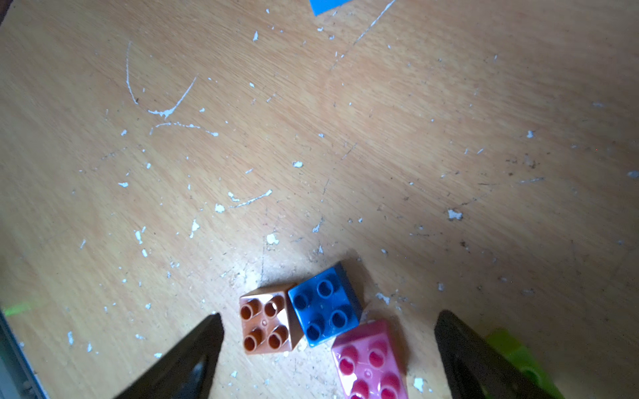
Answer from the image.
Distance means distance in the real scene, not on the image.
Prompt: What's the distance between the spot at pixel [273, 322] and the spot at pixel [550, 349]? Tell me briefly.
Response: ~0.145 m

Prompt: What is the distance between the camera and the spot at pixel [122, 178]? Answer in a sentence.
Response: I'd estimate 0.201 m.

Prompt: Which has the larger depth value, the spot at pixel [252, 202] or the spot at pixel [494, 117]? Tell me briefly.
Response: Farther: the spot at pixel [252, 202]

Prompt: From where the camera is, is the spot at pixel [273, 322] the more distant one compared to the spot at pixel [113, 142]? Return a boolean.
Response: False

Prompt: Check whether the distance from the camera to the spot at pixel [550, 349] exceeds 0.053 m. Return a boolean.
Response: True

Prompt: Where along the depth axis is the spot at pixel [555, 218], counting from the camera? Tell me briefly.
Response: 0.117 m or so.

